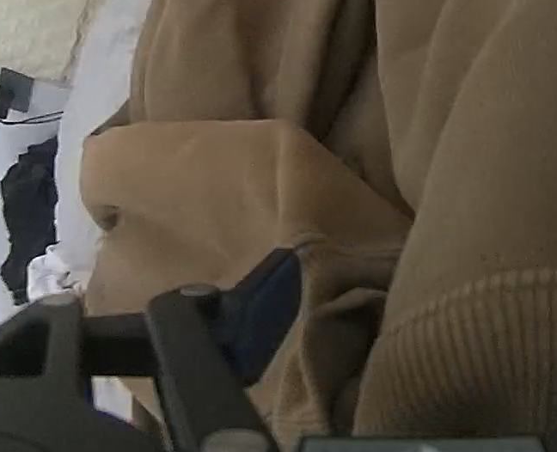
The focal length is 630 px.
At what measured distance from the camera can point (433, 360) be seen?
11.8cm

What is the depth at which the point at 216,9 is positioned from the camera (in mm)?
356

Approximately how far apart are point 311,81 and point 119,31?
0.72 metres

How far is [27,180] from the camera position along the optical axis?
1.50 m

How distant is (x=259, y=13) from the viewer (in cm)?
35.3

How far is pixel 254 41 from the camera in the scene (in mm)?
352

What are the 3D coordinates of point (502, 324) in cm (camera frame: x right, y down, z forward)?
(4.0, 1.9, 11.1)

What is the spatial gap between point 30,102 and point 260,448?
1534 mm

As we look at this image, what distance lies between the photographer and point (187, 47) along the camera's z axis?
1.199 feet

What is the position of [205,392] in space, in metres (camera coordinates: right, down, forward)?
(-0.009, 0.020, 0.076)

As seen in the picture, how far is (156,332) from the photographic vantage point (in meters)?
0.09

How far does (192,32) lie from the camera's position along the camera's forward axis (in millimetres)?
364

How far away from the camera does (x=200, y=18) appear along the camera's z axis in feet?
1.18

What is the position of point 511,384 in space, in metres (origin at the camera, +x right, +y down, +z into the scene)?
(0.041, 0.031, 0.111)

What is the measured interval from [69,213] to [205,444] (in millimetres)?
1086
